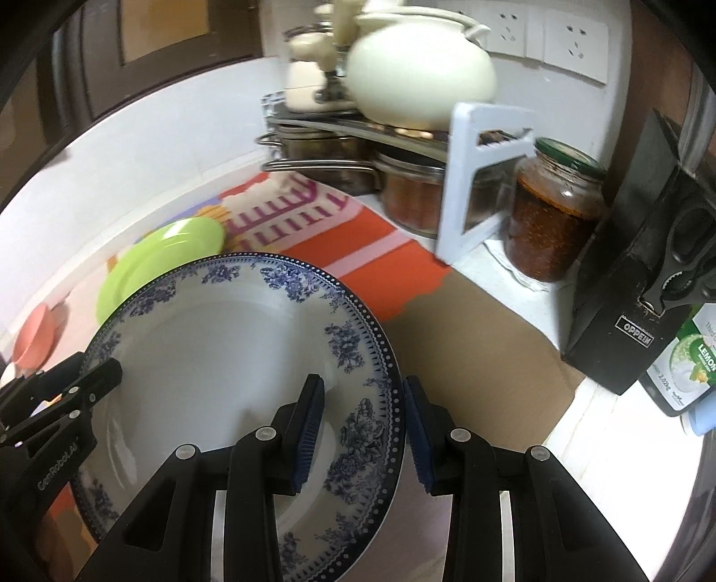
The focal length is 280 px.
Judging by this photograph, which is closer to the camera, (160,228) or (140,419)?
(140,419)

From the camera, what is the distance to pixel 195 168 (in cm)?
37.7

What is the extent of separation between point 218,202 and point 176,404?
39.8cm

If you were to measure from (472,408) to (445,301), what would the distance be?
0.10 m

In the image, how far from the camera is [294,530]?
8.2 centimetres

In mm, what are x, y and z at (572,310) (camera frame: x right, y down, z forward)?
(226, 3, 235)

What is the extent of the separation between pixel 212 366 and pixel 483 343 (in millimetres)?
204

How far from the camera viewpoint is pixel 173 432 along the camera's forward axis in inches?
4.45

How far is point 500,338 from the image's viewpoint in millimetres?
220

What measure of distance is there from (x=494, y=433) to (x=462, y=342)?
82 millimetres

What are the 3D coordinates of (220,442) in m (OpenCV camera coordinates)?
(-0.071, 0.067, 0.113)

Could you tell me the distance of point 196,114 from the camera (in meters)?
0.31

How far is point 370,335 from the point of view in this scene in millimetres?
133

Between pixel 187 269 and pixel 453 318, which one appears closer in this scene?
pixel 187 269

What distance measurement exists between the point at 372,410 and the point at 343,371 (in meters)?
0.03

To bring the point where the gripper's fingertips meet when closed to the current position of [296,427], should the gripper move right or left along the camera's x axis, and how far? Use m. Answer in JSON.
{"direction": "left", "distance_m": 0.022}

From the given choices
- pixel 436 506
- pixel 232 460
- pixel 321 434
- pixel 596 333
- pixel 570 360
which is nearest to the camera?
pixel 232 460

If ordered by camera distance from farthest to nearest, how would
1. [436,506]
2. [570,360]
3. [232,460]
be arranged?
[570,360] → [436,506] → [232,460]

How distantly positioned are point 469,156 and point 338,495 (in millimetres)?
232

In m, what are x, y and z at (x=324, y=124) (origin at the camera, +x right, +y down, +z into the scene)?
(-0.046, -0.223, 0.280)

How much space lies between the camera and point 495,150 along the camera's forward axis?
0.664 ft

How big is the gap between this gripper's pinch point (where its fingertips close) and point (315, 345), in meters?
0.03

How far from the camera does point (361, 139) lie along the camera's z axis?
0.32 m

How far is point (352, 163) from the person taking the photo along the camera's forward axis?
1.074ft

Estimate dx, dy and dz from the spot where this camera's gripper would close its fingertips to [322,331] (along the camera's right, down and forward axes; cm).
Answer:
(-2.2, -2.4, 1.3)

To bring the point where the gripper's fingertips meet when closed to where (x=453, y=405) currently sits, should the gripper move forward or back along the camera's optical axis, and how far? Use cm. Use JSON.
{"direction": "forward", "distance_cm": 5.6}

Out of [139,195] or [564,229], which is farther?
[139,195]
